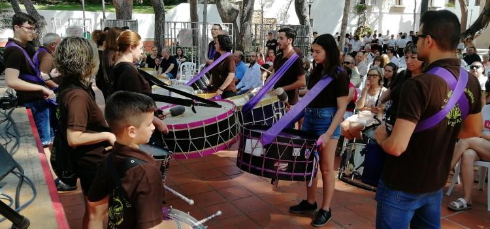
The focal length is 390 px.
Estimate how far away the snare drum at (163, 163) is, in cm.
276.4
